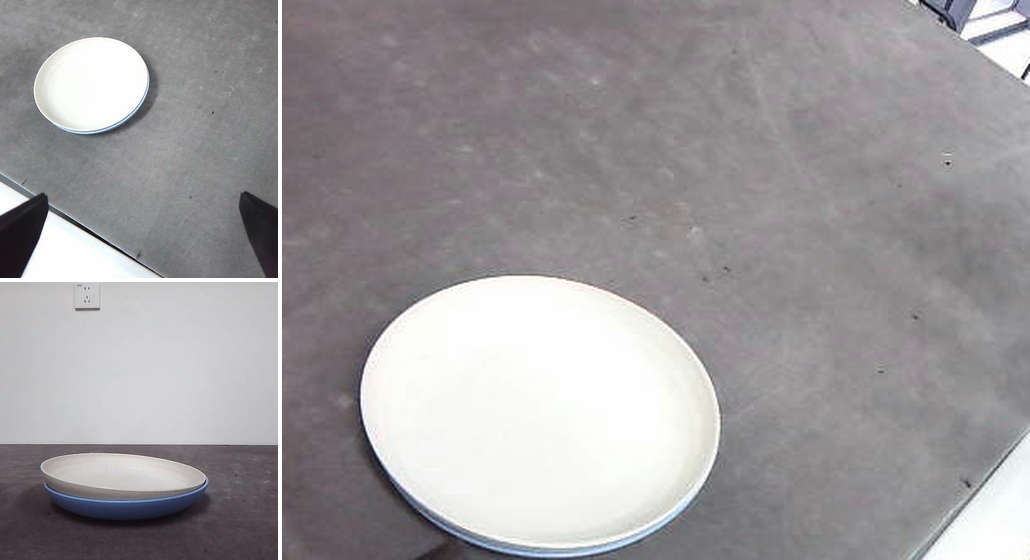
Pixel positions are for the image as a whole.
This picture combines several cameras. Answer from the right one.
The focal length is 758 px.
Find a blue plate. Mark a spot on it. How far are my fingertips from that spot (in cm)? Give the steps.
Where the fingertips would meet: at (759, 557), depth ≈ 12.3 cm
Blue plate: at (565, 549), depth ≈ 41.2 cm
Forward = object depth - fingertip depth = 41.2 - 12.3 = 28.9 cm
Right of the fingertips ≈ -10.2 cm
Down from the fingertips ≈ 6.5 cm
Straight-line distance = sqrt(forward^2 + right^2 + down^2) = sqrt(28.9^2 + (-10.2)^2 + 6.5^2) = 31.3 cm
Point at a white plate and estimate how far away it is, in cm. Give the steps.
Location: (538, 412)
Opposite edges: (361, 417), (719, 417)
Apparent size = 719 - 361 = 358 px
Physical size ≈ 21.0 cm
Distance = focal length * physical size / apparent size = 758 * 21.0 / 358 = 44.5 cm
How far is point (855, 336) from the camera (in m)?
0.605
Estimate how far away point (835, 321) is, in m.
0.610
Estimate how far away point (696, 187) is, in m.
0.668
